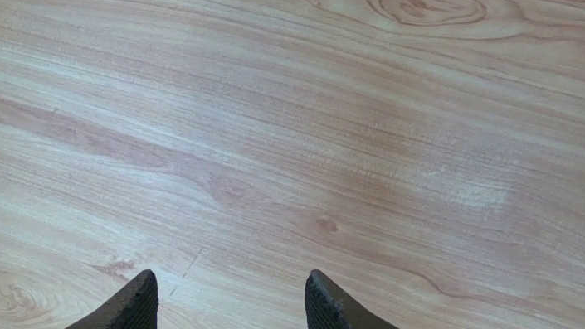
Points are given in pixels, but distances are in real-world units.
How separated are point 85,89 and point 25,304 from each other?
0.416 ft

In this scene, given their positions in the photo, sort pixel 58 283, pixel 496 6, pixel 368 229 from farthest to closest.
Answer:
pixel 58 283 → pixel 368 229 → pixel 496 6

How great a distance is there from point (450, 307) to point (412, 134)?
7.9cm

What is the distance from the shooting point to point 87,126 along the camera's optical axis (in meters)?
0.258

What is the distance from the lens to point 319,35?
234 millimetres

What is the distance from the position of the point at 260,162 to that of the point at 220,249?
4.8 centimetres

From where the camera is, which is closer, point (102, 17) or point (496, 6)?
point (496, 6)

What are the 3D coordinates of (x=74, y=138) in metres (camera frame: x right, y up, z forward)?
(-0.109, 0.013, 0.260)

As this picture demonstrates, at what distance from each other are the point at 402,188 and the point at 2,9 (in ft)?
0.689

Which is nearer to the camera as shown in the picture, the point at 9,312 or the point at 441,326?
the point at 441,326

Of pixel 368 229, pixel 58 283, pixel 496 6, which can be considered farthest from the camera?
pixel 58 283

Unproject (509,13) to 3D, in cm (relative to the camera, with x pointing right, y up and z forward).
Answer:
(8.3, 5.8, 22.2)

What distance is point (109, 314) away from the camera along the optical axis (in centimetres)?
10.3

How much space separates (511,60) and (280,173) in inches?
4.08

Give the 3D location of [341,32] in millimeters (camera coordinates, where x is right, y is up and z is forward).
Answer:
(20, 54, 233)

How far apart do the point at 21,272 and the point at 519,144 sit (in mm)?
254

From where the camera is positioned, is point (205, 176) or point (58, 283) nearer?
point (205, 176)

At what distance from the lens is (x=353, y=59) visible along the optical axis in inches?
9.19

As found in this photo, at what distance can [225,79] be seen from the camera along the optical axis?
0.799ft

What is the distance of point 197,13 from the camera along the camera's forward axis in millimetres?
241

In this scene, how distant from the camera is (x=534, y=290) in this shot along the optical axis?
0.235 m

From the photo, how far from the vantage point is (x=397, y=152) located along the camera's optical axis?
0.236m

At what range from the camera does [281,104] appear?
24.1 cm
